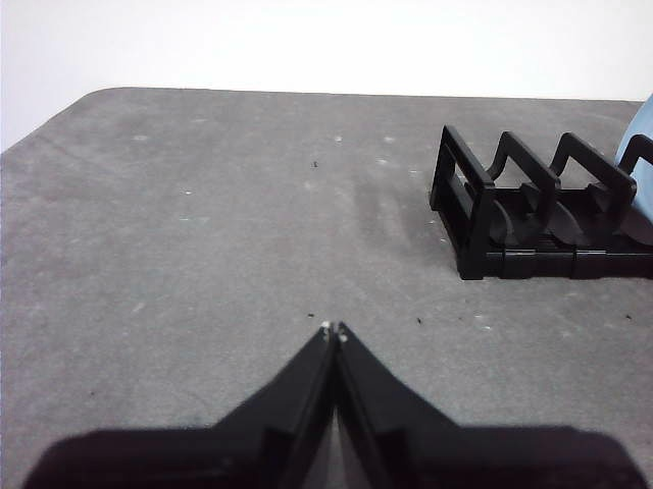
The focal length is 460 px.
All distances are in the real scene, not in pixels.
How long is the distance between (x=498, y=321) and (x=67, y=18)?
75.5 centimetres

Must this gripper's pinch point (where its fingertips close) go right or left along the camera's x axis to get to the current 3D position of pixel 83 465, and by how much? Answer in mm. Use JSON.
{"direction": "left", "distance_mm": 28}

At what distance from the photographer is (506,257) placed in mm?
351

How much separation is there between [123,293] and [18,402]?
95mm

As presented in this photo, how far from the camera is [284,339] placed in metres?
0.294

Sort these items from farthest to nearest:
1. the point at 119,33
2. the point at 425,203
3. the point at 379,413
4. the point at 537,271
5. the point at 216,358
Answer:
the point at 119,33 > the point at 425,203 > the point at 537,271 > the point at 216,358 > the point at 379,413

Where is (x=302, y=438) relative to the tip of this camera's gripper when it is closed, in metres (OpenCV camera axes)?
(-0.005, 0.007, -0.052)

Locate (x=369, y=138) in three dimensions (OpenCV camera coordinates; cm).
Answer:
(4.6, -14.0, 60.4)

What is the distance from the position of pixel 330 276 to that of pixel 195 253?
4.33 inches

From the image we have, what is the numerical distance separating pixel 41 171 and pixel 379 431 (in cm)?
52.1

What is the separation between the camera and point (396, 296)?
1.098ft

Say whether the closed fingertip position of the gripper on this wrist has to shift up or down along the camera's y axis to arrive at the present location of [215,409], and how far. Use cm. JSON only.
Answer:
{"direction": "down", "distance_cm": 6.1}

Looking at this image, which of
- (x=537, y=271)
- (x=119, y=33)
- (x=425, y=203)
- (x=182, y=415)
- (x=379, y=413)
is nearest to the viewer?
(x=379, y=413)

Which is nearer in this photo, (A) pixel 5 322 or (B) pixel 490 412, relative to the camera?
(B) pixel 490 412

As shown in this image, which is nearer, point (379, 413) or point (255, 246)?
point (379, 413)

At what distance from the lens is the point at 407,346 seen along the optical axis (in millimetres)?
294

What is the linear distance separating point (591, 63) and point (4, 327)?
34.18 inches

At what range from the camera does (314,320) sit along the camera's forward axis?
310 millimetres

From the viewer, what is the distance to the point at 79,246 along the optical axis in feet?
1.215

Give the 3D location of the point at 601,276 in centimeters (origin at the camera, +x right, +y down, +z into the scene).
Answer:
(20.7, 2.4, 36.2)

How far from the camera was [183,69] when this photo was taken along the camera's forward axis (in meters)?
0.752

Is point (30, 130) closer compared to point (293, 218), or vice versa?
point (293, 218)

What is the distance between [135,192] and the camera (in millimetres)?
450

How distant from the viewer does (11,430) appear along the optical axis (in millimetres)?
233

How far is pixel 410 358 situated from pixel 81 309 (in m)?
0.218

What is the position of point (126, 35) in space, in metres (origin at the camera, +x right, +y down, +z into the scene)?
(-0.322, -0.326, 0.720)

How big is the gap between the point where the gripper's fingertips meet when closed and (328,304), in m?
0.192
